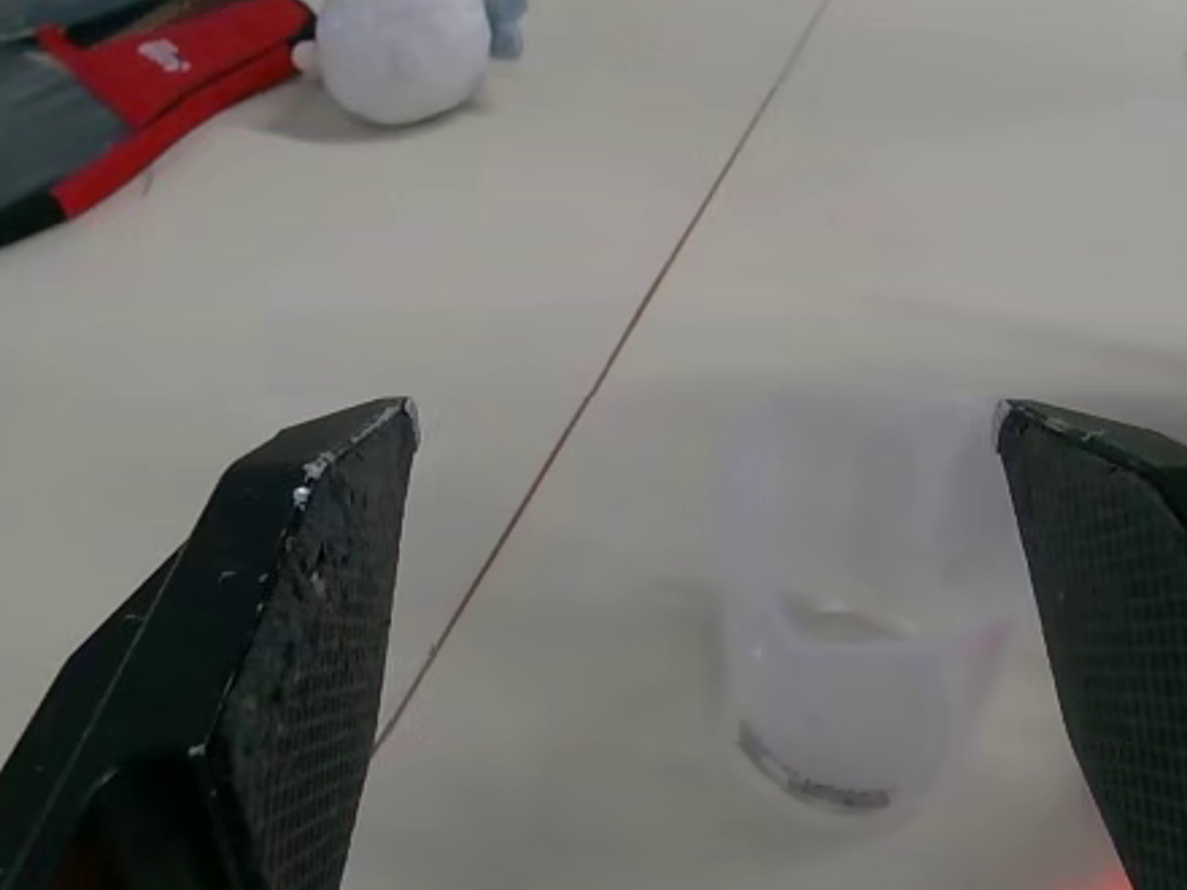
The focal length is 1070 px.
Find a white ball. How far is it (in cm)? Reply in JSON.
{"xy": [397, 36], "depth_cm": 46.3}
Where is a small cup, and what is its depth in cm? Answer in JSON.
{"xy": [856, 600], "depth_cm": 29.8}
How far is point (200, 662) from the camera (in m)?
0.06
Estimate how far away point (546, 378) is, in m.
0.37
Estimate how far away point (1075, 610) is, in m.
0.09
